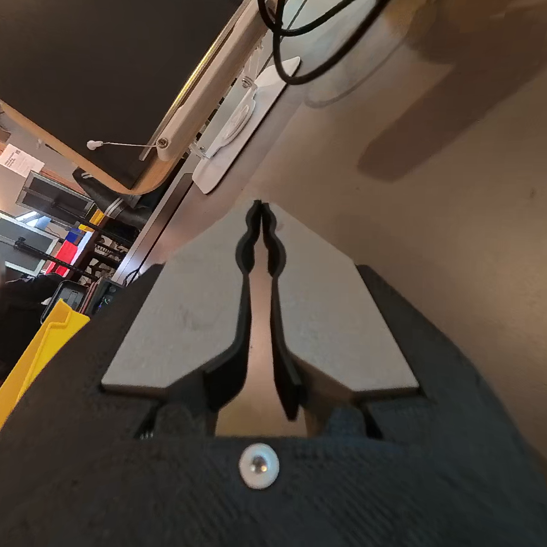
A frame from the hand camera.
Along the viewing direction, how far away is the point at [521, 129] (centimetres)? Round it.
14cm

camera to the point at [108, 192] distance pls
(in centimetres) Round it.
169cm

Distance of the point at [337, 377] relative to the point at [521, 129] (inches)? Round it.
6in

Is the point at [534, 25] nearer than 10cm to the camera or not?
no

